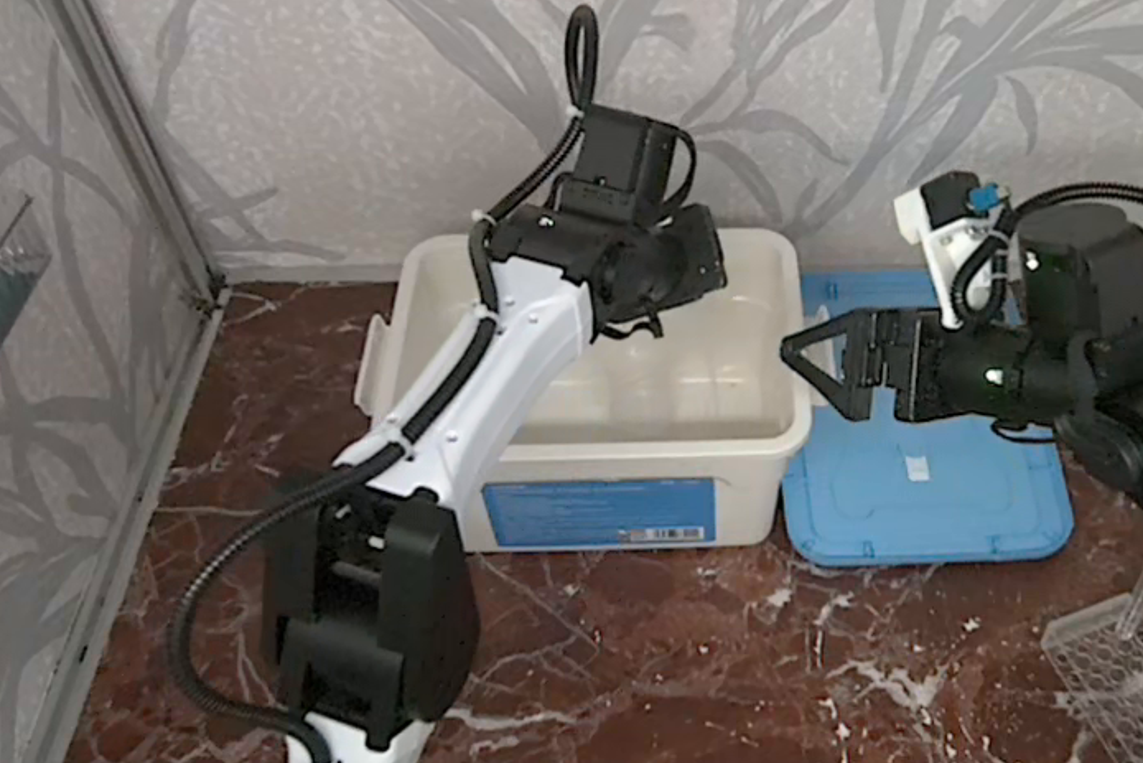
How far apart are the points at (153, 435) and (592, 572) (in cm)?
47.6
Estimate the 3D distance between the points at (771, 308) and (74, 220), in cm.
61.4
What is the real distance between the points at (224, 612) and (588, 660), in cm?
30.4
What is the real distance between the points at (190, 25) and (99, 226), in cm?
20.2
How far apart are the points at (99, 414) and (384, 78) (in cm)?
40.0
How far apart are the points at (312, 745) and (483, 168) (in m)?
0.690
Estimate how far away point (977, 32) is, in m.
1.075
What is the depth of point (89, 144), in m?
1.084
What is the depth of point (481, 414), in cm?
62.9
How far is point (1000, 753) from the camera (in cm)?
91.9
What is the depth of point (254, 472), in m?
1.084
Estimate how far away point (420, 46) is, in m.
1.078
